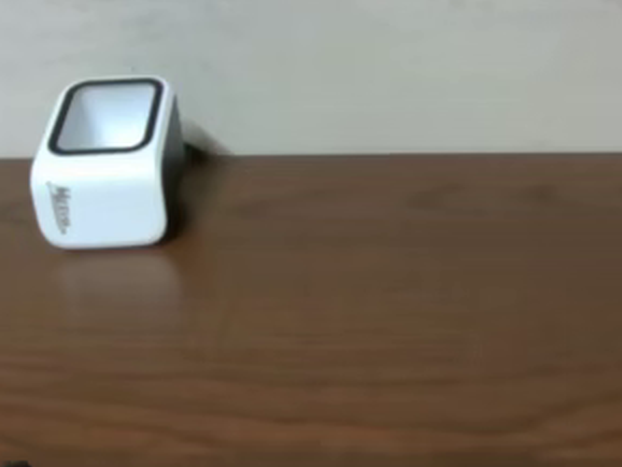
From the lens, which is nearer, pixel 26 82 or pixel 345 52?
pixel 345 52

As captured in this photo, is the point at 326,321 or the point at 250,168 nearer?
the point at 326,321

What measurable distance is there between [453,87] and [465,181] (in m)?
0.085

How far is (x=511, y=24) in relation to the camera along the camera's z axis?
0.551 meters

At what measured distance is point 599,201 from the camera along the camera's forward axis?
515 mm

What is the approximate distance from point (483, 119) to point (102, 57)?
1.070ft

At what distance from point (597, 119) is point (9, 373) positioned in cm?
47.9

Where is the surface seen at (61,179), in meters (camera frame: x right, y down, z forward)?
(-0.163, -0.035, 0.480)

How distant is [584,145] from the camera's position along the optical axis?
59.1 cm

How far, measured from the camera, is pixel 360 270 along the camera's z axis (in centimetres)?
45.7

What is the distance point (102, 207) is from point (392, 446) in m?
0.268

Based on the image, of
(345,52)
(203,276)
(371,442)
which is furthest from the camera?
(345,52)

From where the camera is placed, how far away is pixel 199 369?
38.5 centimetres

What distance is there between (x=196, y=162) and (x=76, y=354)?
262mm

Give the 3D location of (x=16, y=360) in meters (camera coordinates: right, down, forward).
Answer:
(-0.163, 0.071, 0.405)

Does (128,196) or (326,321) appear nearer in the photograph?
(326,321)

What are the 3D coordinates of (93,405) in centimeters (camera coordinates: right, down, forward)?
(-11.0, 8.8, 36.7)

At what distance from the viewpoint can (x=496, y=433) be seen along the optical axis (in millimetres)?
322

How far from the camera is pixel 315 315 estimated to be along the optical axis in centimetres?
41.7

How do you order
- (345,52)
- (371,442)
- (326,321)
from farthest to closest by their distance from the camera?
(345,52)
(326,321)
(371,442)

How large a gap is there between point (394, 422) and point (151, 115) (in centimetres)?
29.4

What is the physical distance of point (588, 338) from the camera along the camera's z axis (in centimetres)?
37.5

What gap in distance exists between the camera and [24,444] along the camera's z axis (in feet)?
1.137
